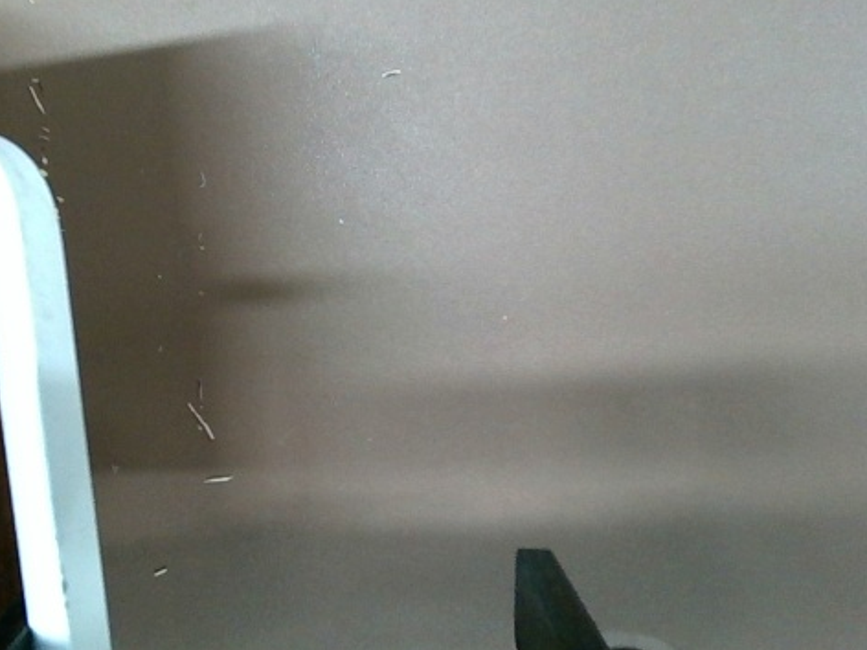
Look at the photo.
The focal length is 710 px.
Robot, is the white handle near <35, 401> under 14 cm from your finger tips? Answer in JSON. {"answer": true}
